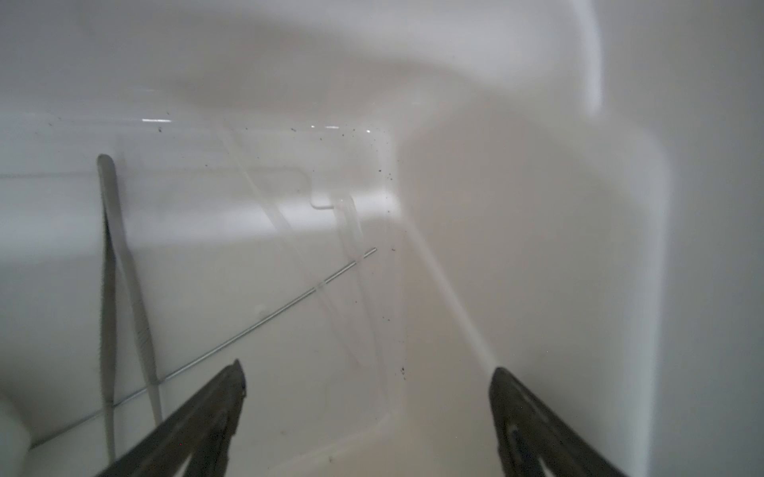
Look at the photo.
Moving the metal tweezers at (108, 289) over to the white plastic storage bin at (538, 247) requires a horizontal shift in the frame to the right.
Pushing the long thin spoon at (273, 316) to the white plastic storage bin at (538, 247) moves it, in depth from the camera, closer
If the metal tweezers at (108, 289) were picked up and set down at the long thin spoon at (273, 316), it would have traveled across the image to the right.
